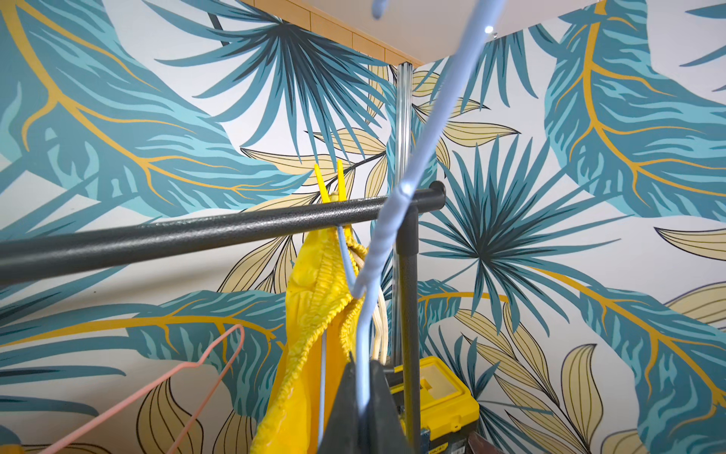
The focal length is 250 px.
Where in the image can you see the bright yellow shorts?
[310, 315]

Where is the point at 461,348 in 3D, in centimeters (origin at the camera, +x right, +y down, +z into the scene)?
(29.0, 33.6, 74.3)

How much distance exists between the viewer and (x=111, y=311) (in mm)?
378

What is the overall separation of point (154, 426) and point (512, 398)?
78.4cm

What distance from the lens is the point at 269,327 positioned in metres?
0.565

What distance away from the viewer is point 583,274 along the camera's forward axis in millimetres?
517

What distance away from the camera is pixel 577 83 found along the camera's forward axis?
48.2 centimetres

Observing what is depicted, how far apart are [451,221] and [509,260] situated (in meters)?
0.170

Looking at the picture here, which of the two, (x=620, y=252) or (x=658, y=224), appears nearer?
(x=658, y=224)

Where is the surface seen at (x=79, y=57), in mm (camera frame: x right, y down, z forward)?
(-365, -203, 326)

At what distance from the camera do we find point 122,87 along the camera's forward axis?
35.8 cm

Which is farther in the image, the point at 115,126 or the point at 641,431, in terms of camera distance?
the point at 641,431

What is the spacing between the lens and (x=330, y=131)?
2.030ft

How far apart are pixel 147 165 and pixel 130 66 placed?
129 mm

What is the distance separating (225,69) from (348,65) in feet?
0.975

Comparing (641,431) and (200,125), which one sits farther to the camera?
(641,431)

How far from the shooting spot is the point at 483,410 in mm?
722

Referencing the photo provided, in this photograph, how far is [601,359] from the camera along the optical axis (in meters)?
0.516
